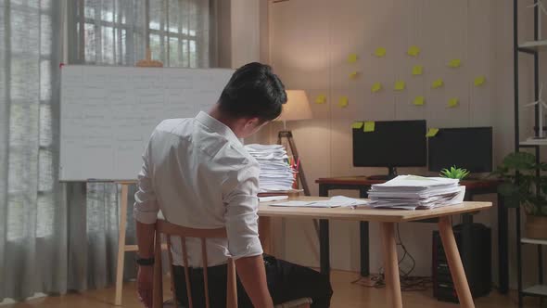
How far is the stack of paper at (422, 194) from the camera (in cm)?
213.5
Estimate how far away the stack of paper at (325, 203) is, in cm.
237.5
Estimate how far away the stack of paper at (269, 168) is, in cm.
276.0
